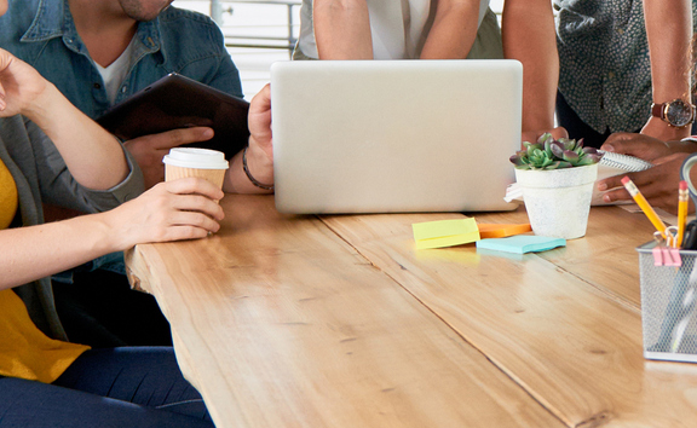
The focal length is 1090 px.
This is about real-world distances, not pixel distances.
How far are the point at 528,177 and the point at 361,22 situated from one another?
63cm

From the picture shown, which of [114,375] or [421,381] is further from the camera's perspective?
[114,375]

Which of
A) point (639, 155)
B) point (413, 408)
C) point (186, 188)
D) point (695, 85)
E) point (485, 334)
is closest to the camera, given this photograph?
point (413, 408)

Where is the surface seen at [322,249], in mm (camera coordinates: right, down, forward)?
(-29, 40, 1236)

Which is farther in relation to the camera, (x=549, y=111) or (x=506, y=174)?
(x=549, y=111)

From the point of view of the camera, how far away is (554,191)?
4.09 ft

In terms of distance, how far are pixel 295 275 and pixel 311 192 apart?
0.31 metres

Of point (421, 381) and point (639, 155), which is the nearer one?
point (421, 381)

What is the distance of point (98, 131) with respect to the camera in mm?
1524

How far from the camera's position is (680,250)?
782 mm

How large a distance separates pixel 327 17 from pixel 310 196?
468 mm

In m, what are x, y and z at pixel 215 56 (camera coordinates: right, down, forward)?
(-0.26, -0.31, 2.13)

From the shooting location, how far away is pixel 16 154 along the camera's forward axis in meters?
1.59

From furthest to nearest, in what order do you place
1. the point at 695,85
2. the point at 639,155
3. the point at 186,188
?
the point at 695,85
the point at 639,155
the point at 186,188

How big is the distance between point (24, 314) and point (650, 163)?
34.7 inches

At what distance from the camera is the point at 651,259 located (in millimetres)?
795

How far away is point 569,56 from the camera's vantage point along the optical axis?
235 centimetres

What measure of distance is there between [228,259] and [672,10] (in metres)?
1.15

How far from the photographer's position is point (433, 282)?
1061 mm

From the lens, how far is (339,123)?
1353 millimetres

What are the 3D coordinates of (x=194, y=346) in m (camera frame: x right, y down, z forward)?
(-0.12, 0.10, 0.87)

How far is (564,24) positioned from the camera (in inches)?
92.4

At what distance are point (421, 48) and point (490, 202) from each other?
0.64 meters
